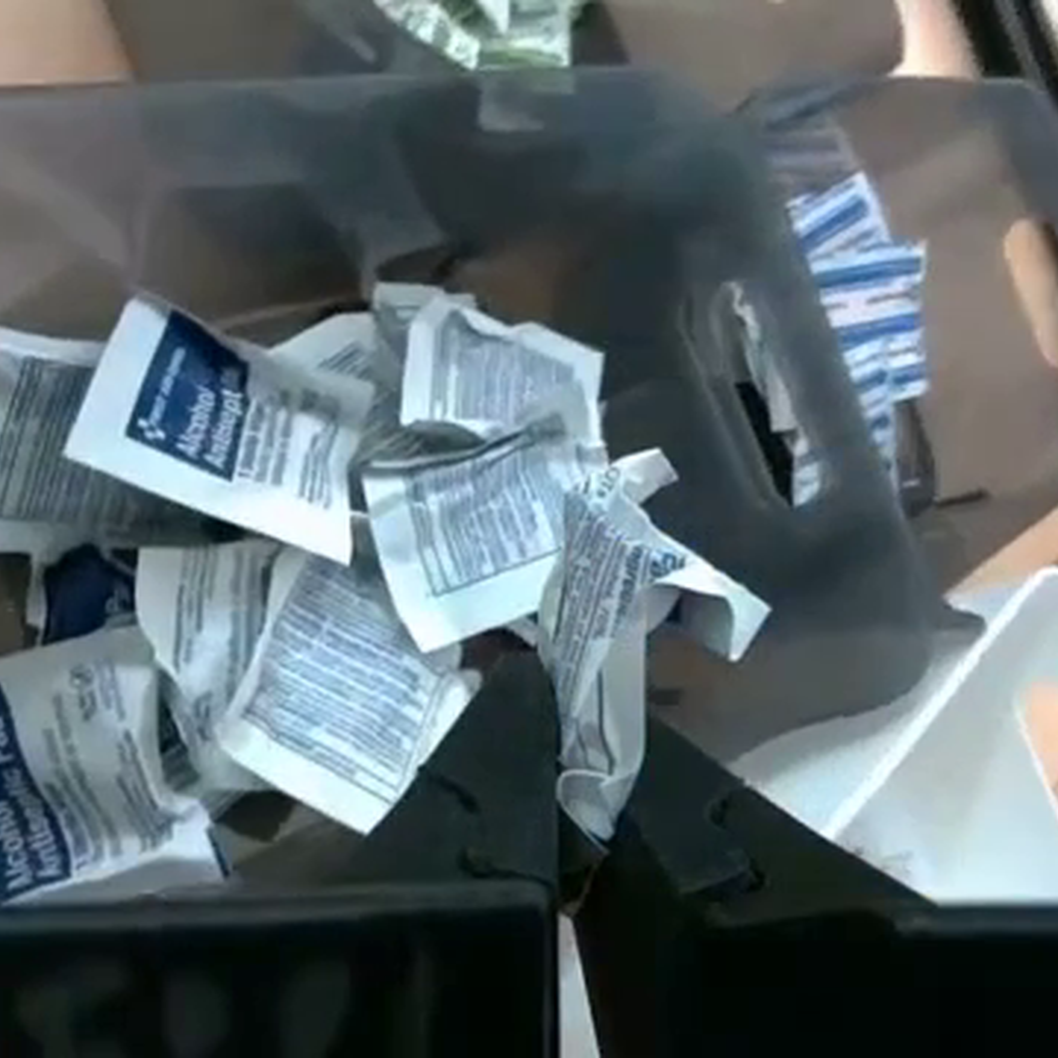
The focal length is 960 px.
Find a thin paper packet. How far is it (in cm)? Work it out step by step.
Position in the image: (216, 427)
Edge pixels: (95, 376), (345, 470)
Size in pixels = √((345 - 95)² + (470 - 376)²) = 267 px
True size ≈ 4.5 cm
Distance = focal length · true size / size in pixels = 960 · 4.5 / 267 = 16.2 cm
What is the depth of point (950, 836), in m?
0.307
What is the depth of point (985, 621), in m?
0.223
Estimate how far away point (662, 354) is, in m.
0.232
